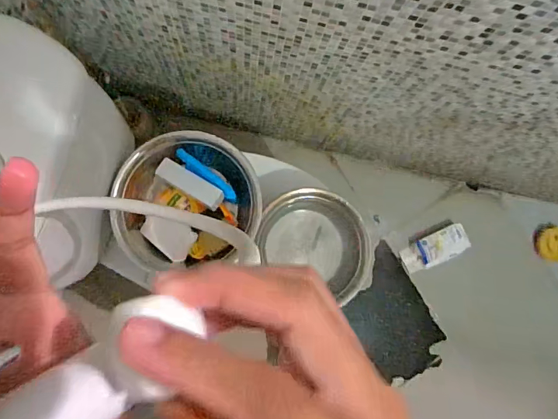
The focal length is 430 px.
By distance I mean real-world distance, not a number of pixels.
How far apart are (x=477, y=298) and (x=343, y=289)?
84.3cm

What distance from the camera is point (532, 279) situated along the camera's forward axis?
1419 millimetres

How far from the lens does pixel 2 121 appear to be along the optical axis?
0.550 metres

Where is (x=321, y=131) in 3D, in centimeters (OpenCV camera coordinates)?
(11.3, -21.5, 116.1)

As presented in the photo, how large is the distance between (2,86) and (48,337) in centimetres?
52.9

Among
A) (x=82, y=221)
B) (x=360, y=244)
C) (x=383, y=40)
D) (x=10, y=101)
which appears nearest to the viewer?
(x=10, y=101)

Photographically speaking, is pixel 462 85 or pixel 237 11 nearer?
pixel 237 11

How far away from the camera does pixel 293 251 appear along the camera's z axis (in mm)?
886

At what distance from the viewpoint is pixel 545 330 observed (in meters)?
1.410

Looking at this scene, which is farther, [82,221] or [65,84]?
[82,221]

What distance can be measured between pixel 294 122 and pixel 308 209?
0.369 m

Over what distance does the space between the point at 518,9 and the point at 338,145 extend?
757mm

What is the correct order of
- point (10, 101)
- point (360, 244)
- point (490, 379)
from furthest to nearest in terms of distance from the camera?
1. point (490, 379)
2. point (360, 244)
3. point (10, 101)

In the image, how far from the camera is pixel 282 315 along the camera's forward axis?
5.56 inches

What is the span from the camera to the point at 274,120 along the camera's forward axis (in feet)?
3.792

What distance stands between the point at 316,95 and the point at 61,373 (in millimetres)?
868

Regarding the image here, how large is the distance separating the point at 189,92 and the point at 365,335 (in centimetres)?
90.3

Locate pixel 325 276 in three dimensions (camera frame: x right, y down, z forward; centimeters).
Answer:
(9.2, 13.1, 88.5)

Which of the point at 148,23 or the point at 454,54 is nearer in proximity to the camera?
the point at 454,54

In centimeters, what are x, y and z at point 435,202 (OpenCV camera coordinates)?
(52.8, -2.9, 148.2)

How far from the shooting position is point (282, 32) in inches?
27.03

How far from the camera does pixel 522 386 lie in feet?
4.638

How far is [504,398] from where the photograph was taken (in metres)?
1.425
